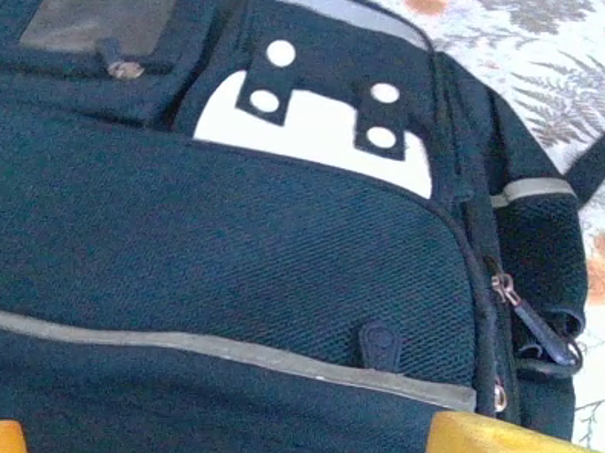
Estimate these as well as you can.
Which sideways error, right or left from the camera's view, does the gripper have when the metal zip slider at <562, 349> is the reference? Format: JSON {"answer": "left"}
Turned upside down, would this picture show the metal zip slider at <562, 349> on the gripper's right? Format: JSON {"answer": "no"}
